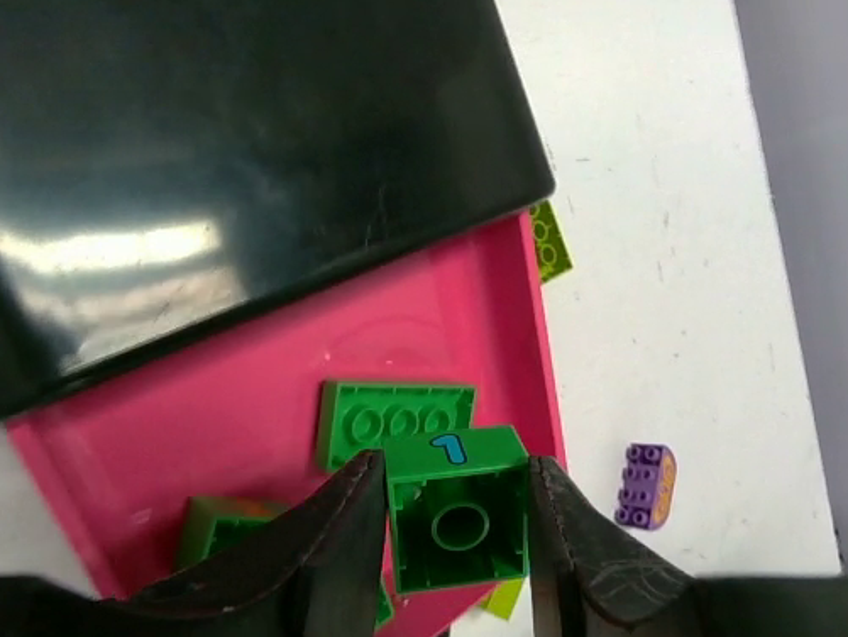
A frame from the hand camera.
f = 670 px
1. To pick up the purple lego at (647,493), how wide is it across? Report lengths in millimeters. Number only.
36
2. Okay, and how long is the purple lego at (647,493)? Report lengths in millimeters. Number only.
61
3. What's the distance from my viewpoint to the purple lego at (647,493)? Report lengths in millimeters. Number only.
485
